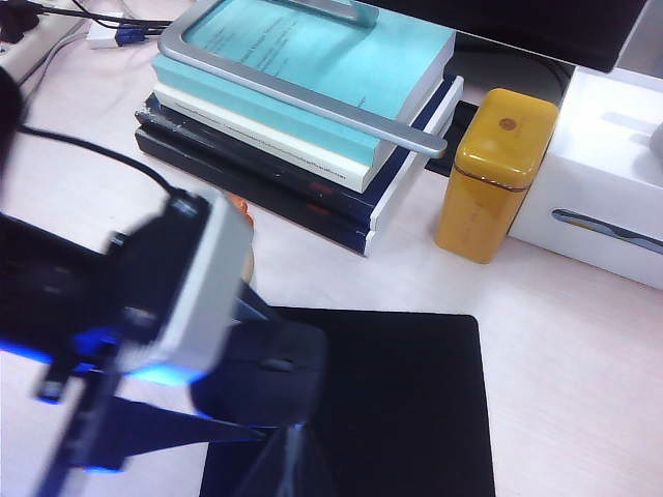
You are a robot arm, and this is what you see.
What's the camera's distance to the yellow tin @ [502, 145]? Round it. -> Around 36 centimeters
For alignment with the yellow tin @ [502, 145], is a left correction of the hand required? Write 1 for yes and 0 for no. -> 0
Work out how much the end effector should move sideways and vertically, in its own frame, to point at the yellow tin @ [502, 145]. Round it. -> 13 centimeters right / 4 centimeters down
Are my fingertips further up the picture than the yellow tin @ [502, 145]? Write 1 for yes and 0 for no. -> 0
